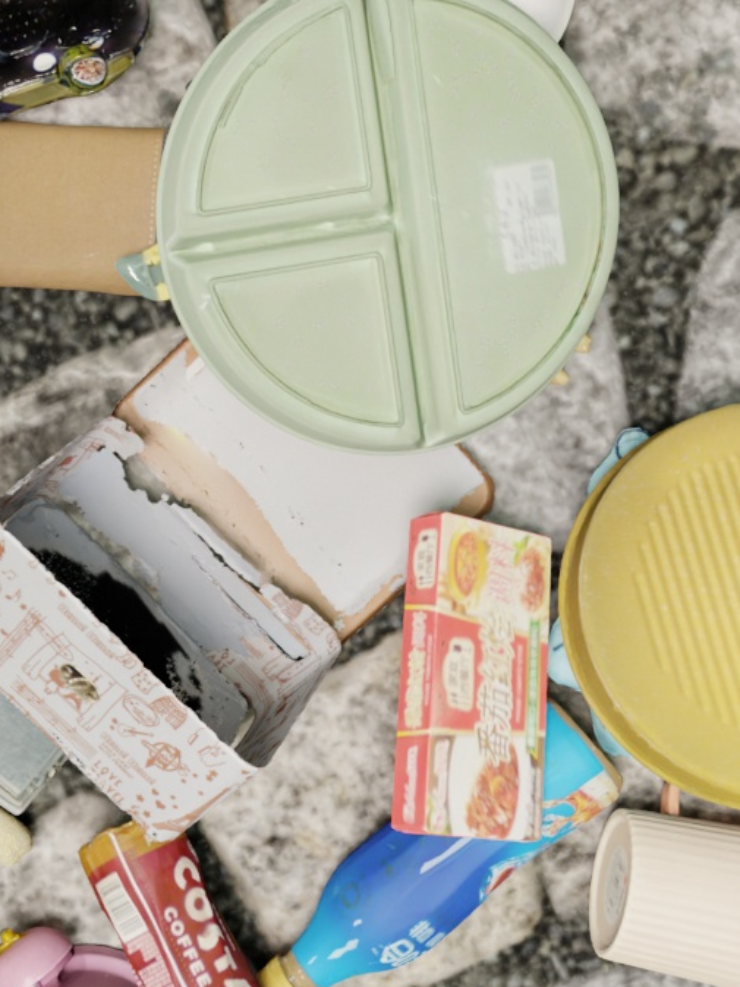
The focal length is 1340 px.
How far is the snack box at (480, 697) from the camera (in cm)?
65.5
